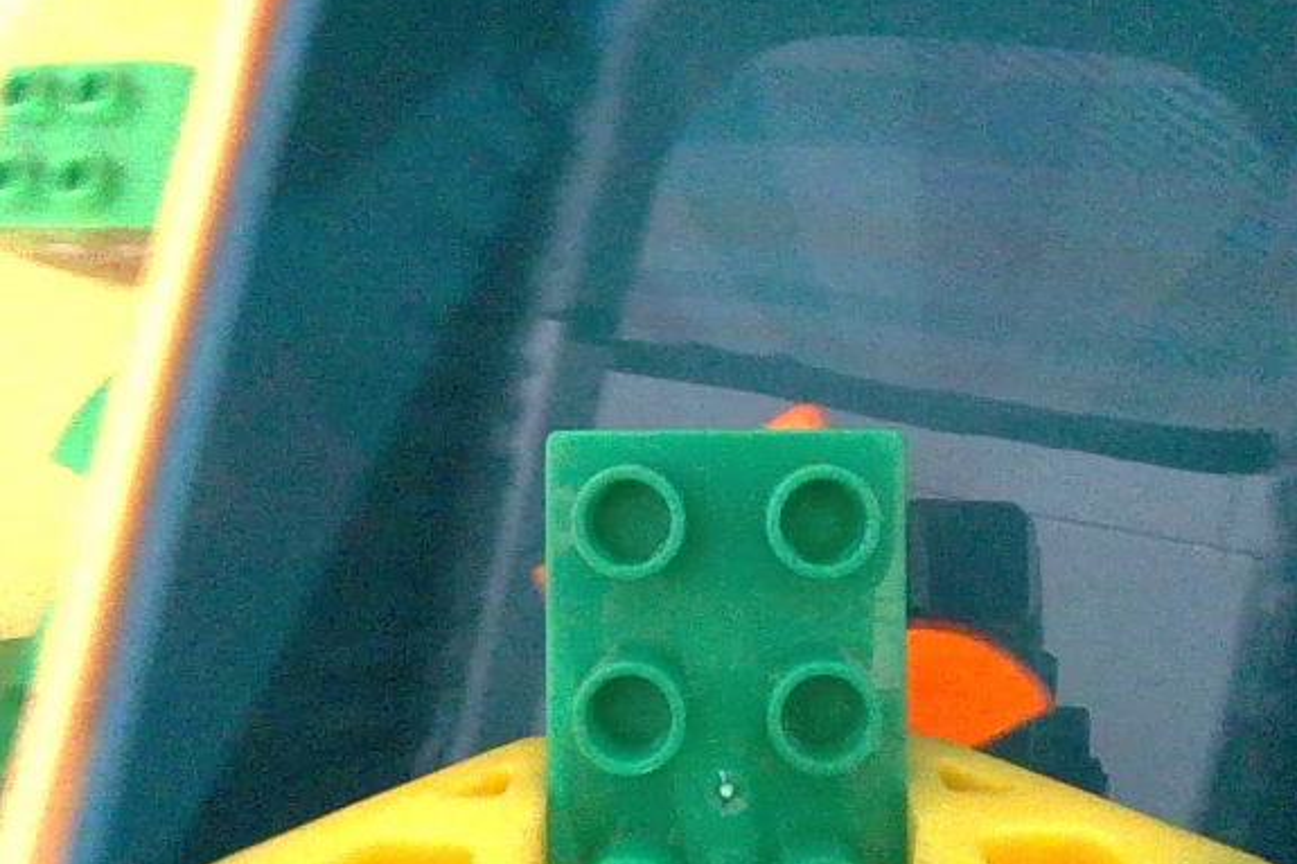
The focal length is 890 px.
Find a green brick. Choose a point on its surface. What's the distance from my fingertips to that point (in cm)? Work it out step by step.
Where the fingertips would meet: pixel (725, 786), depth ≈ 9.3 cm
Green brick: pixel (729, 578), depth ≈ 7.3 cm
Forward = object depth - fingertip depth = 7.3 - 9.3 = -2.0 cm
Right of the fingertips ≈ 0.0 cm
Down from the fingertips ≈ -2.5 cm
Straight-line distance = sqrt(forward^2 + right^2 + down^2) = sqrt((-2.0)^2 + 0.0^2 + (-2.5)^2) = 3.2 cm
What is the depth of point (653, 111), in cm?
17.3
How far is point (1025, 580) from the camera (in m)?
0.147
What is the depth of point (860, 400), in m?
0.157
